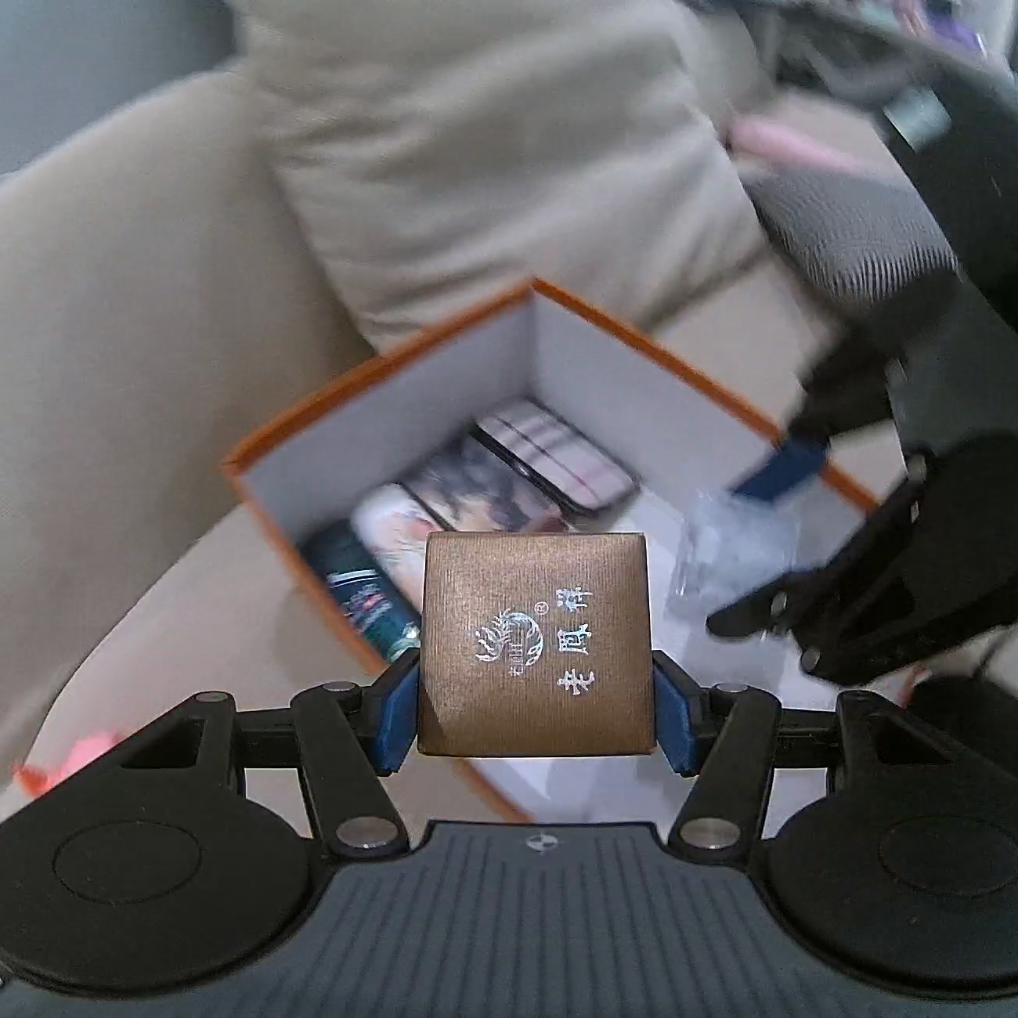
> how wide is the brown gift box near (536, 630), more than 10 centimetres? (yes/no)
No
